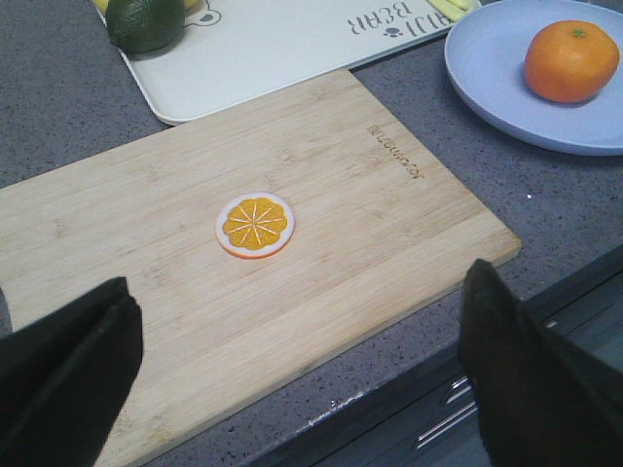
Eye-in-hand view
> Quick one: depth of the surface at (233, 284)?
32.1cm.
> State how much farther from the camera the surface at (164, 120) is than the surface at (27, 266).
9.8cm.
> Checking: how far is the surface at (185, 413) from my camera right now?
27.1cm.
